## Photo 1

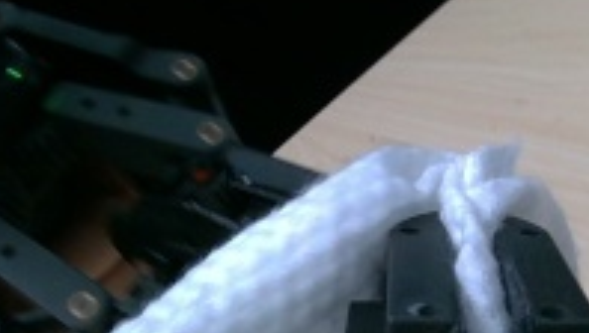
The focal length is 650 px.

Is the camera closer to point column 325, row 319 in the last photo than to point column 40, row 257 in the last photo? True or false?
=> True
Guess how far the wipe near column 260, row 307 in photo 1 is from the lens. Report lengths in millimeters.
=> 98
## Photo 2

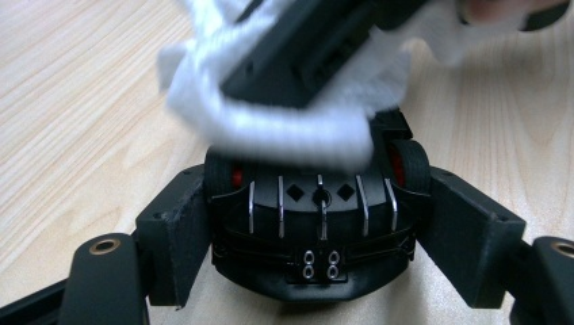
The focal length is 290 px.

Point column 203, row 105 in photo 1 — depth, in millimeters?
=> 172
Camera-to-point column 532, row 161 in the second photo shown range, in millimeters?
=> 125
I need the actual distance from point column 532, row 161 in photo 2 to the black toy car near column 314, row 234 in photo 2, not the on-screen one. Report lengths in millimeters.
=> 114
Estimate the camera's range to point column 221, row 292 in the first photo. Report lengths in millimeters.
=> 99
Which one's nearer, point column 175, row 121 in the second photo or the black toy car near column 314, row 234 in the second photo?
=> black toy car near column 314, row 234 in the second photo
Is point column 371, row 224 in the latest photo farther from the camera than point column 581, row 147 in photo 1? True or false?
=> False
